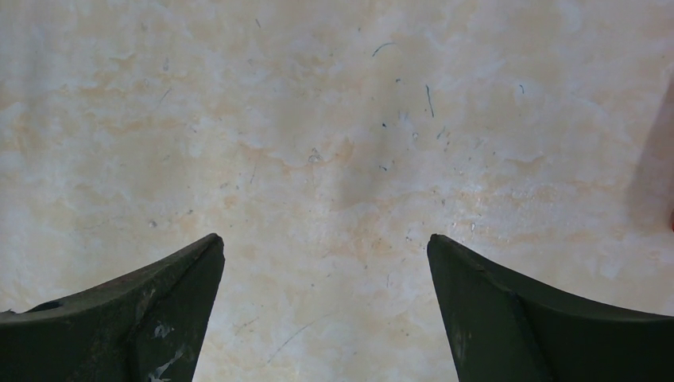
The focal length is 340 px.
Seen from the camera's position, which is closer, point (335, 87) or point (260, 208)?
point (335, 87)

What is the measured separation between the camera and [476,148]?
0.861 ft

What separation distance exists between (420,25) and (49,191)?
381 mm

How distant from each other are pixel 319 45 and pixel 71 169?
269 millimetres

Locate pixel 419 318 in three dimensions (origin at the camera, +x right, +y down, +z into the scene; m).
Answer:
(0.069, 0.106, 0.290)

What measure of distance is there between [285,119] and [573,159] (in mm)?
223

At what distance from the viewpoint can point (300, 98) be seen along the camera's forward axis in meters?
0.281

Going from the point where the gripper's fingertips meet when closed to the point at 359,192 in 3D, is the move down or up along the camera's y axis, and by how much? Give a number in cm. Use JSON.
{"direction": "up", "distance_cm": 2.1}

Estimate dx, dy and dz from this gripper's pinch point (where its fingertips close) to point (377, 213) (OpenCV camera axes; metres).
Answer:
(0.037, -0.004, 0.135)

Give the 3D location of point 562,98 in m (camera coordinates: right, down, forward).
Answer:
(0.163, -0.069, 0.247)

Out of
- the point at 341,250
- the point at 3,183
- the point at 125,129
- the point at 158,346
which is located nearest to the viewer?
the point at 158,346

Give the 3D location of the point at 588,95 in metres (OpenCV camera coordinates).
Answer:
(0.180, -0.070, 0.243)

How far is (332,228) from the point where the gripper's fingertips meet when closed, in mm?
144

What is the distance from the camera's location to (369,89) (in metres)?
0.270

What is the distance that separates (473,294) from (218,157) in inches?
9.98

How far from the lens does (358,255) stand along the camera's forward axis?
0.292 meters

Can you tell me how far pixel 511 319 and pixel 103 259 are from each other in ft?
1.242

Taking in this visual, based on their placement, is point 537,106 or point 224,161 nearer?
point 537,106

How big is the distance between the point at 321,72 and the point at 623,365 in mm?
260

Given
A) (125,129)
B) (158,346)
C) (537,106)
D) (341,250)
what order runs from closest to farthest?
(158,346) → (537,106) → (341,250) → (125,129)

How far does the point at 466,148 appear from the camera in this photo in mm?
264

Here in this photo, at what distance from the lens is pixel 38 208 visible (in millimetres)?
345

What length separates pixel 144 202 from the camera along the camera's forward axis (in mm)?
322

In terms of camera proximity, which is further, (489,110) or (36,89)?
(36,89)

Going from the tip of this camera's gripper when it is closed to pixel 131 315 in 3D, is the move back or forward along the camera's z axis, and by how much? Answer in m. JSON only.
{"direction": "back", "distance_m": 0.069}

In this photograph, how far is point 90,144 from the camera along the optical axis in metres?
0.324

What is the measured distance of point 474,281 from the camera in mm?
104
